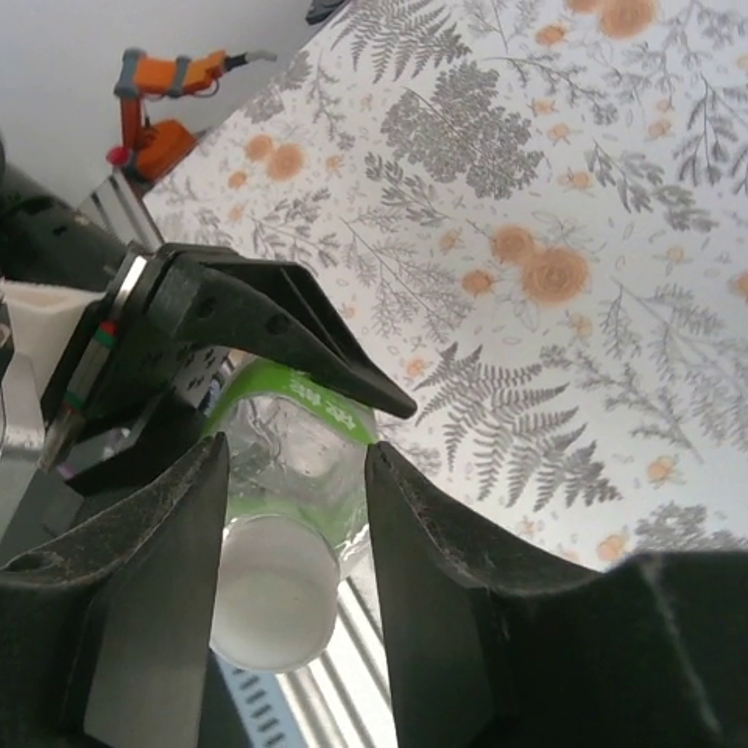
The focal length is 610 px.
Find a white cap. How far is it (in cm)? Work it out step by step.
Location: (279, 575)
Opposite edges: (267, 671), (286, 519)
Size in the image = √((286 - 267)² + (671 - 519)²) = 153 px
True size ≈ 3.7 cm
Distance from the camera = focal length × true size / size in the image = 610 × 3.7 / 153 = 14.8 cm
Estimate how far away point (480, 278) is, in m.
0.477
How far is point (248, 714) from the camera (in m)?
0.469
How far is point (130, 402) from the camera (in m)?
0.214
